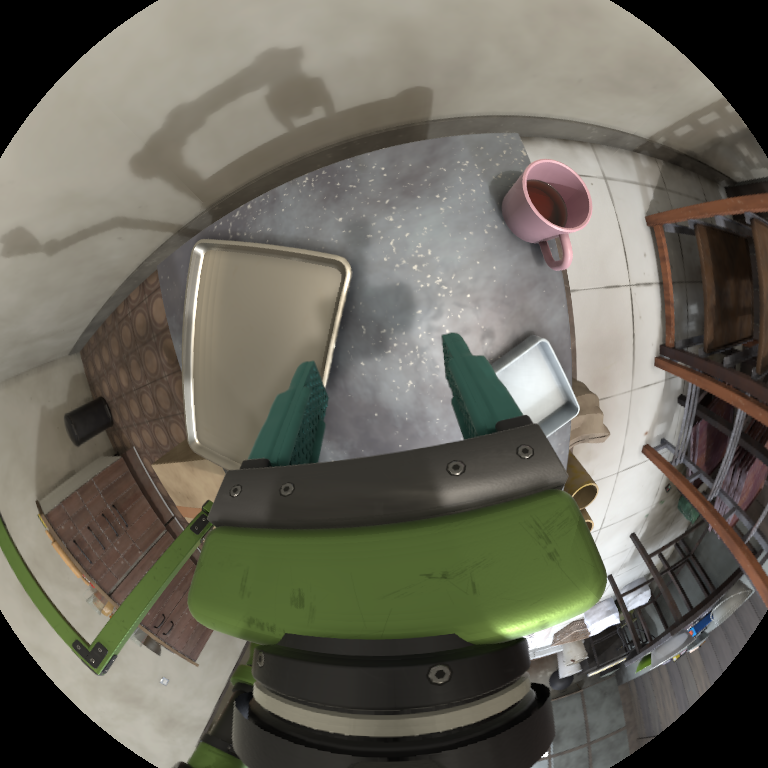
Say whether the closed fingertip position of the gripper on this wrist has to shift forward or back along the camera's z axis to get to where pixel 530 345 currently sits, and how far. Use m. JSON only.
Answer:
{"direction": "forward", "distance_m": 0.120}

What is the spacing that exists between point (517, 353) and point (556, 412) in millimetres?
119

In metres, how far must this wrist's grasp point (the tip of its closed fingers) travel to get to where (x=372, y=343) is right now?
0.18

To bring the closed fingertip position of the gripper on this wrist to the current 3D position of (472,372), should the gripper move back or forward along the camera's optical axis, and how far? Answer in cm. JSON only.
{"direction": "back", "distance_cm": 4.8}

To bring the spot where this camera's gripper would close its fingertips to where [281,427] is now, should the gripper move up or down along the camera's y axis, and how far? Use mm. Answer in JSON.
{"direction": "down", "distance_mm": 27}

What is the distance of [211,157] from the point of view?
39.2 cm

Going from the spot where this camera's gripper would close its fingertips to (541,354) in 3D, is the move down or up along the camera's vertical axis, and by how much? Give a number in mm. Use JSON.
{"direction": "up", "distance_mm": 28}

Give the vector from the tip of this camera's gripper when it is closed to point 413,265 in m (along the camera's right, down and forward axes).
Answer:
(0.036, -0.130, 0.141)

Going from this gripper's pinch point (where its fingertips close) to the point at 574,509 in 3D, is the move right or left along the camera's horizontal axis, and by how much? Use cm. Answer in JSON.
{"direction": "right", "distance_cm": 4.1}

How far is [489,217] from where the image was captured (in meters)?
0.26

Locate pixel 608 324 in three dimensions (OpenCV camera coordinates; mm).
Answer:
(768, -204, 677)

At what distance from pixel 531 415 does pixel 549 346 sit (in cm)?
10.6

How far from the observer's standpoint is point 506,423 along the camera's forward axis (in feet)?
0.25

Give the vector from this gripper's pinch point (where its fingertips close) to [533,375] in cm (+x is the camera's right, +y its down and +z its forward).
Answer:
(19.5, -0.2, 15.8)

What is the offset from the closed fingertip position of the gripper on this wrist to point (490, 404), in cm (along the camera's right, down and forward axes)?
(3.8, 1.6, -6.6)

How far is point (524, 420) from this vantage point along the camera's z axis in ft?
0.25

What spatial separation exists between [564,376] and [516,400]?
0.07 meters

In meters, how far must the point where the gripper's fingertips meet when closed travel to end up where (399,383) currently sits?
0.19

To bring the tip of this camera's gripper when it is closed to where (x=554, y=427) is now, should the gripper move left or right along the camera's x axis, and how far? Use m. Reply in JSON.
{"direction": "right", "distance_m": 0.225}

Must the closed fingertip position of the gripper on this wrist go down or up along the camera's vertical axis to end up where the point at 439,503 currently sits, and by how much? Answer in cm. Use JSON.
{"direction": "down", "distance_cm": 3.5}
